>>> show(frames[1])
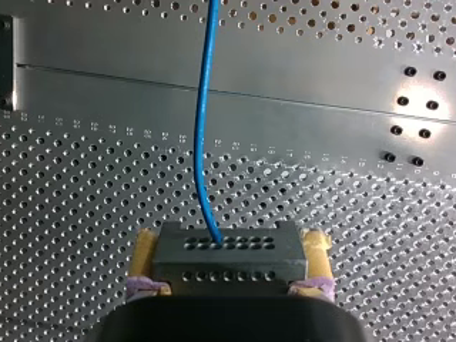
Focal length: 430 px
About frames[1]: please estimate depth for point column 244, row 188 49.4 centimeters
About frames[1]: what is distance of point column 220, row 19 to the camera 45.0 centimeters
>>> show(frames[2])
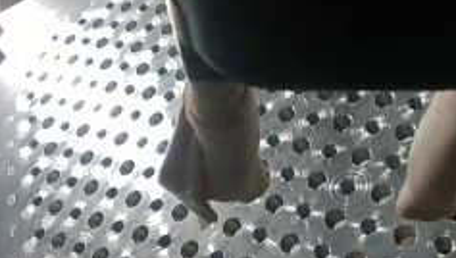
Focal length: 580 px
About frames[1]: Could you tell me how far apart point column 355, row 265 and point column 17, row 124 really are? 42.5 centimeters
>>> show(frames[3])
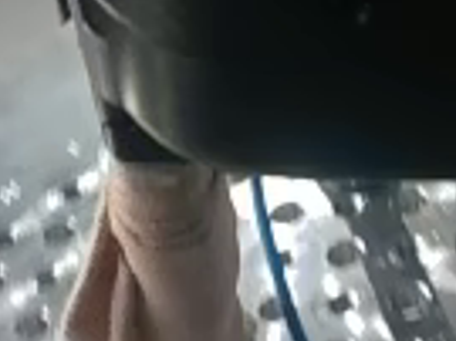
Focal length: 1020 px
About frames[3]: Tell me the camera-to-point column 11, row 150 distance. 27.6 centimeters
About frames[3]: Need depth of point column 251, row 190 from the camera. 24.0 centimeters
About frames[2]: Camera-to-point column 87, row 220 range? 27.6 centimeters
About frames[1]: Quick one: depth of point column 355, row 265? 51.0 centimeters
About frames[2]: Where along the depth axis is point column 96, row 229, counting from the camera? 26.9 centimeters
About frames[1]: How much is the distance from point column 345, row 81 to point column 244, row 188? 16.0 centimeters
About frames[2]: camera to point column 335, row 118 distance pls 24.3 centimeters
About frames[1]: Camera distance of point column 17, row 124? 49.1 centimeters
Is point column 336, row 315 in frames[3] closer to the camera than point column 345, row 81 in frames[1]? yep
